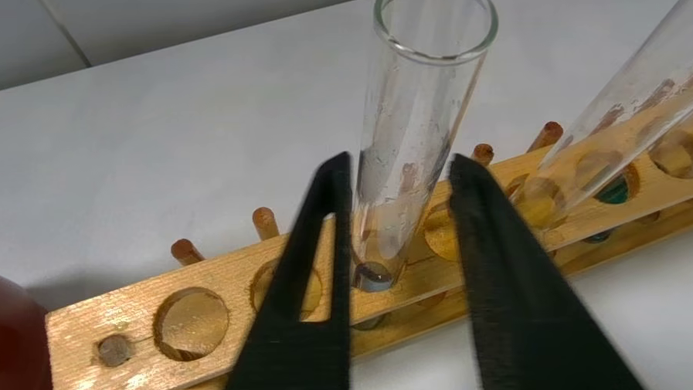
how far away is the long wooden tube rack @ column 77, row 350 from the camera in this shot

Estimated at 0.147 metres.

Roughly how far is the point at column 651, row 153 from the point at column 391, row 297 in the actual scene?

approx 0.108 metres

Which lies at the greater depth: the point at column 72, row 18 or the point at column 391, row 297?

The point at column 72, row 18, by depth.

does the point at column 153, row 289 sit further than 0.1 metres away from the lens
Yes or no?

Yes

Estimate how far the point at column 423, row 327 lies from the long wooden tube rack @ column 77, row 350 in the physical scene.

Close to 0.136 metres.

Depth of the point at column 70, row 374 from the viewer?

It's 0.145 metres away.

